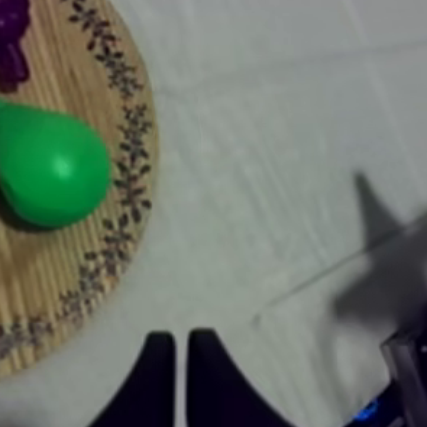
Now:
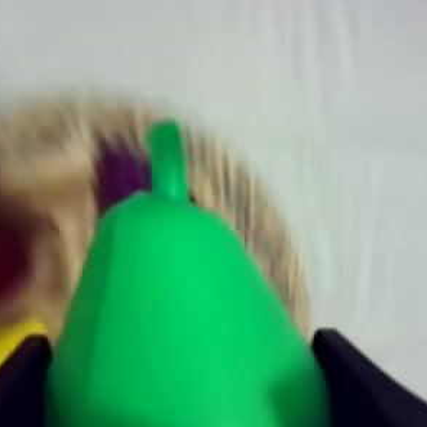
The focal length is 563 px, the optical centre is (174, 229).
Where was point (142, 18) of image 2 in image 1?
out of view
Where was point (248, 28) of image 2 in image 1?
out of view
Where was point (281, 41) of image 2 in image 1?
out of view
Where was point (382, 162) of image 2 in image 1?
out of view
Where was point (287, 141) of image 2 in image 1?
out of view
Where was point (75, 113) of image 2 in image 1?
out of view
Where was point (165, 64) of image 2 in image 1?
out of view
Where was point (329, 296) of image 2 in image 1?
[152, 29]
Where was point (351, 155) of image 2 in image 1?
out of view
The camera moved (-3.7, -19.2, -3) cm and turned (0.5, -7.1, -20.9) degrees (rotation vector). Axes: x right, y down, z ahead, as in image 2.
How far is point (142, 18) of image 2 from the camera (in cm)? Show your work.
Match in image 1: out of view, so can't triangulate
Depth by eye ≈ 38.0 cm
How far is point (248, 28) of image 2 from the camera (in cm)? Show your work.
Match in image 1: out of view, so can't triangulate
Depth by eye ≈ 41.1 cm
